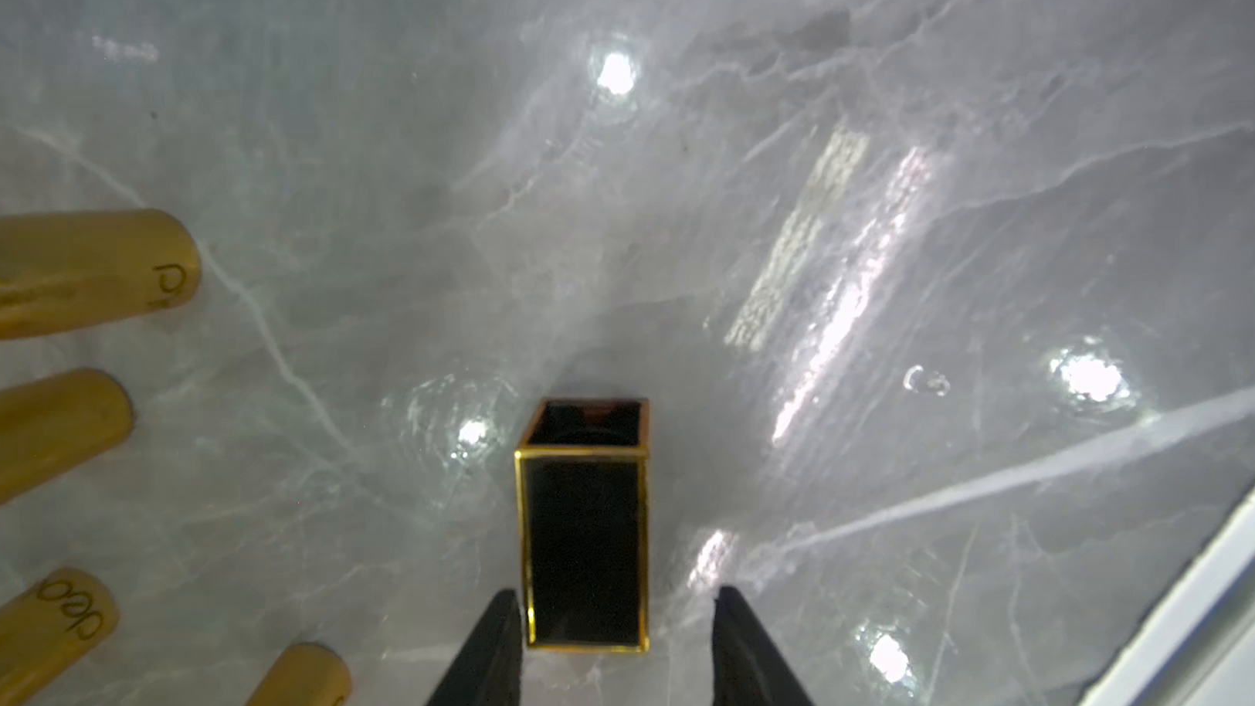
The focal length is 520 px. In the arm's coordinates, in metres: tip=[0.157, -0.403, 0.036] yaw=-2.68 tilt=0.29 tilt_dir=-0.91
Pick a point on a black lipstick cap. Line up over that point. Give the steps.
Black lipstick cap: at (583, 551)
Where the gripper would land: (620, 614)
Error right in the picture ~ -0.007 m
Error up in the picture ~ 0.013 m
Picture right, in the arm's axes = (cos(yaw), sin(yaw)) = (cos(-2.68), sin(-2.68)) = (-0.895, -0.445)
Picture up, in the arm's axes = (-sin(yaw), cos(yaw)) = (0.445, -0.895)
Move = error right * picture right + error up * picture up = -0.007 * (-0.895, -0.445) + 0.013 * (0.445, -0.895) = (0.012, -0.009) m
Goal = tip + move = (0.157, -0.403) + (0.012, -0.009) = (0.169, -0.412) m
Length of the move = sqrt(0.012**2 + (-0.009)**2) = 0.015 m
Lined up already (within 0.02 m)? 0.015 < 0.02, so yes
